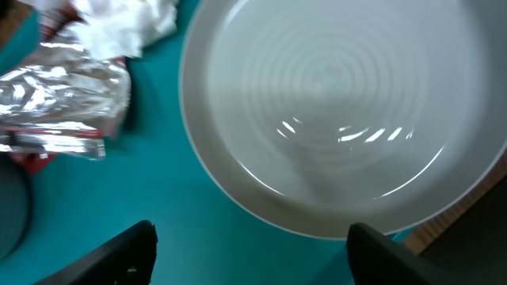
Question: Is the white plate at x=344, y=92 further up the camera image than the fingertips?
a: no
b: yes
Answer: b

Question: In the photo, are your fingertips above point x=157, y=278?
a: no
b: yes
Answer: b

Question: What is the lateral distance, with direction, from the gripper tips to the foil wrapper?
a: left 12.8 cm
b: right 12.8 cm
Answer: a

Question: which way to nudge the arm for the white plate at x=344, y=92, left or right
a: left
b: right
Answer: b

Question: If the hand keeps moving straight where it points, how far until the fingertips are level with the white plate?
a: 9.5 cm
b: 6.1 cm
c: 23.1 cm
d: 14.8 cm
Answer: a

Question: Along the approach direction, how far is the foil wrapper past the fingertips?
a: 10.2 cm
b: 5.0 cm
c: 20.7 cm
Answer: a

